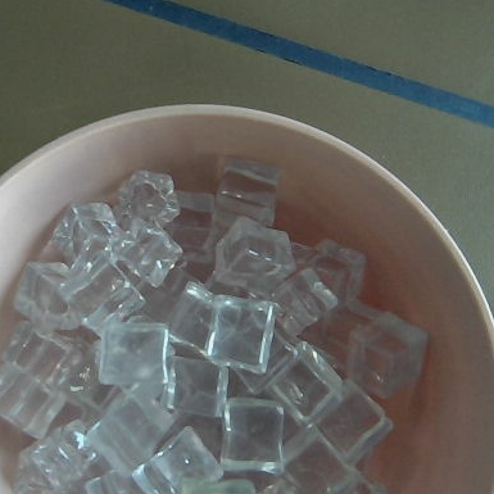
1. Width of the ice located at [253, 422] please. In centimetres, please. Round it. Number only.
2
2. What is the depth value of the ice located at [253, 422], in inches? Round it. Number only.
9
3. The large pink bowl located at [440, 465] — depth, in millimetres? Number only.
215
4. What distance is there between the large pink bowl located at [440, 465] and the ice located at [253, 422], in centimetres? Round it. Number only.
7
